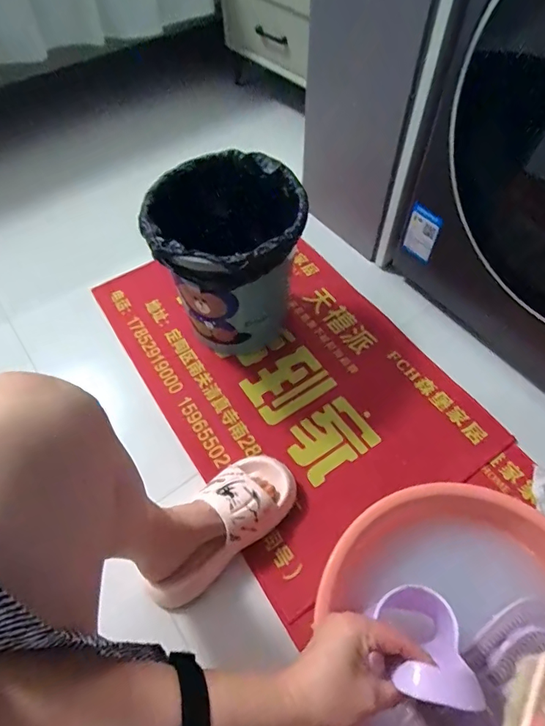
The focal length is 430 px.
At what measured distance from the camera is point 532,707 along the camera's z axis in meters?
0.359

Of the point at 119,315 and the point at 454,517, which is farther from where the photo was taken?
the point at 119,315

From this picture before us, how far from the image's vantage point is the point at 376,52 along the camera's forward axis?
0.828 meters

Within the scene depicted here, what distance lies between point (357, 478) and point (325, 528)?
9.8 cm

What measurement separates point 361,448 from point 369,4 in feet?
2.547

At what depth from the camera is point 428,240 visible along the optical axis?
0.843 meters

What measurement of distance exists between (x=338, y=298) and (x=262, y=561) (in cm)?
55.0

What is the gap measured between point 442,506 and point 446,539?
2.05 inches

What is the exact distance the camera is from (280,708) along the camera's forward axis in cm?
32.5

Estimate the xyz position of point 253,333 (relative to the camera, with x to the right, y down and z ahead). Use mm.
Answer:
(-37, -56, 817)

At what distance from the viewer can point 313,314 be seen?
923mm

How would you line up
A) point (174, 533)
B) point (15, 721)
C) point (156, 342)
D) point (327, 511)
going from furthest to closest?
point (156, 342) > point (327, 511) > point (174, 533) > point (15, 721)

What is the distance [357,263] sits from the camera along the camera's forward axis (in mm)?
960

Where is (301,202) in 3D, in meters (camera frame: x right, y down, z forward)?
(0.046, -0.254, 0.683)

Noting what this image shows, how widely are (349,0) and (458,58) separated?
28.4 cm

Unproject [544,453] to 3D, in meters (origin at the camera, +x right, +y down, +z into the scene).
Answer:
(0.557, 0.185, 0.887)

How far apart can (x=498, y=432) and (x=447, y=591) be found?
0.978 feet

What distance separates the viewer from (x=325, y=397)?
827 mm

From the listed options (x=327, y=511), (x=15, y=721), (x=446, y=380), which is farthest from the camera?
(x=446, y=380)

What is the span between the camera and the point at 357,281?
0.941 m

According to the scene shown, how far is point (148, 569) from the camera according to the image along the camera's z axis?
22.95 inches

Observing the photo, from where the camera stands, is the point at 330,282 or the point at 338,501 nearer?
the point at 338,501
